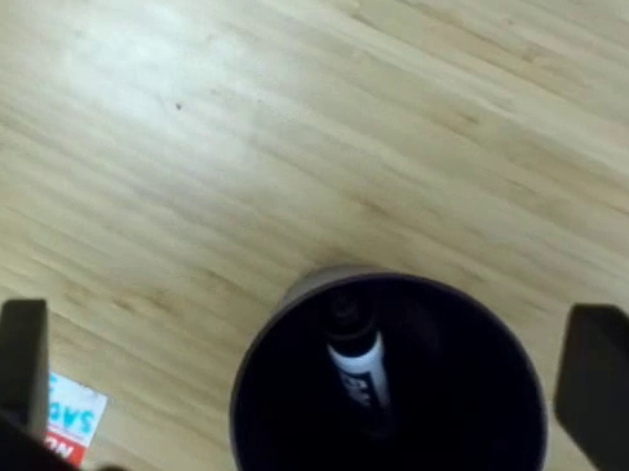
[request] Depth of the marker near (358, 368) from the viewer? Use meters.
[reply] 0.33 m from the camera.
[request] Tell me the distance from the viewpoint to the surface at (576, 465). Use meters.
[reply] It's about 0.41 m away.
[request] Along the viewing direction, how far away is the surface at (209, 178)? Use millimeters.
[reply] Somewhere near 397 mm.
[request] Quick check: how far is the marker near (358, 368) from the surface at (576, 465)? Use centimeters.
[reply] I get 13 cm.
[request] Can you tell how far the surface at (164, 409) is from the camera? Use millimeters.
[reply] Maybe 404 mm.
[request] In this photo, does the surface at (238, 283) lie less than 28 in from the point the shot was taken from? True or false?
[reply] True.
